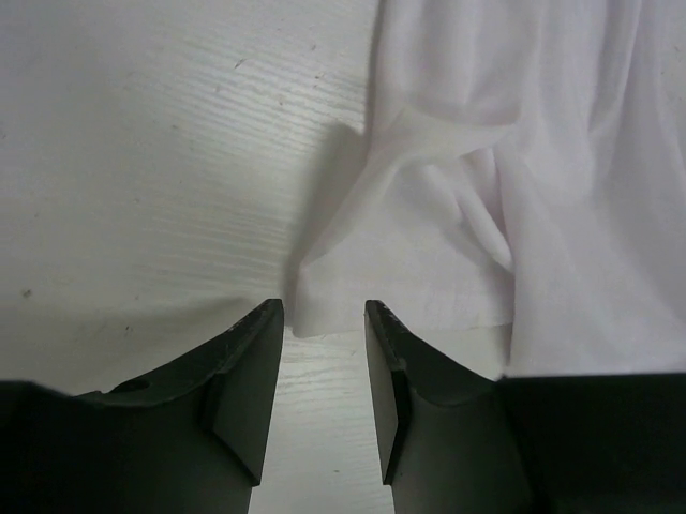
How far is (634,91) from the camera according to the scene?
0.841 feet

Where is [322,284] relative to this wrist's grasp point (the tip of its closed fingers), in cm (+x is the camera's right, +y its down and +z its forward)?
(-0.1, -0.8, 2.7)

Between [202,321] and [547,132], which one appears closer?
[202,321]

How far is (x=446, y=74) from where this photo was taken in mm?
186

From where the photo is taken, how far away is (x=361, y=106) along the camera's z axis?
0.170 m

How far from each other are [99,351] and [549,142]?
0.235 m

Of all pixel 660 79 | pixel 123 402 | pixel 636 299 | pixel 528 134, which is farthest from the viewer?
pixel 636 299

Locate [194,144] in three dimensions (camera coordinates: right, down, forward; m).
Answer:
(-0.048, -0.041, 0.142)

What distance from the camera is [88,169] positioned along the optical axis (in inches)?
5.08

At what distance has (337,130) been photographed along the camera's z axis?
0.546ft

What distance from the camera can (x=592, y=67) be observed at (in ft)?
0.764

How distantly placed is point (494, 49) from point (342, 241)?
11.9 cm

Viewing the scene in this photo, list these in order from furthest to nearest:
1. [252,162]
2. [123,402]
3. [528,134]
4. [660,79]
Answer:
[660,79] → [528,134] → [252,162] → [123,402]

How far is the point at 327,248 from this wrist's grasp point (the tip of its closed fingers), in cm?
3.4

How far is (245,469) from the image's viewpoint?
0.308 feet

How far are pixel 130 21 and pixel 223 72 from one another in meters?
0.030

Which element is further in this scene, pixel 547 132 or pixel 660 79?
pixel 660 79

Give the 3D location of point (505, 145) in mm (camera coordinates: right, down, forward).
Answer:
(84, -58, 205)

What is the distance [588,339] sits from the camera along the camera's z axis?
281mm

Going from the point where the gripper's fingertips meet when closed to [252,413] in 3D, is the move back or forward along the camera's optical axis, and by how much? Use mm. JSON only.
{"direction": "back", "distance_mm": 49}

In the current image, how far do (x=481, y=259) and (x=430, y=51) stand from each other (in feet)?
0.339

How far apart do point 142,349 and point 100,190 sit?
0.056 meters

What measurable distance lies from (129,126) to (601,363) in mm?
326

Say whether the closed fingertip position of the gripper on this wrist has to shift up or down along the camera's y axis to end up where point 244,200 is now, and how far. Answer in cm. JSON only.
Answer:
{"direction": "up", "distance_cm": 4.0}

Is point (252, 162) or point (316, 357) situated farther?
point (316, 357)

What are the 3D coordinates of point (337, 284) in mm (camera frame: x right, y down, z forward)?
(1, 9, 180)

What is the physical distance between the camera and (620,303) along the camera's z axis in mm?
296
